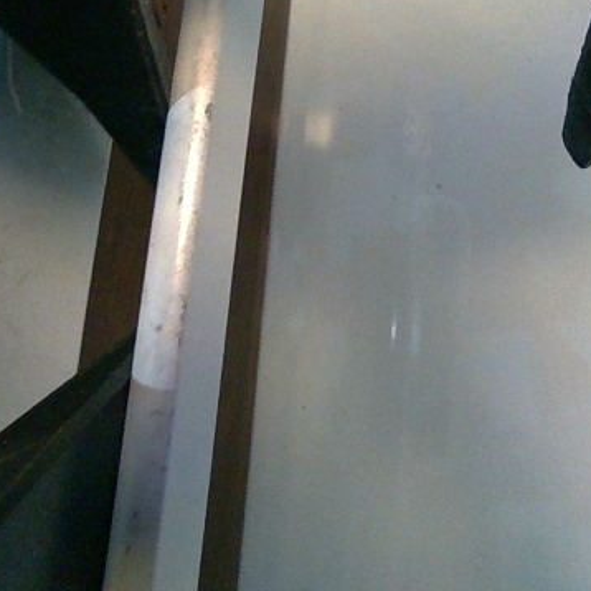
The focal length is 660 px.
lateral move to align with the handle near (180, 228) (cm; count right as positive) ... -3.4
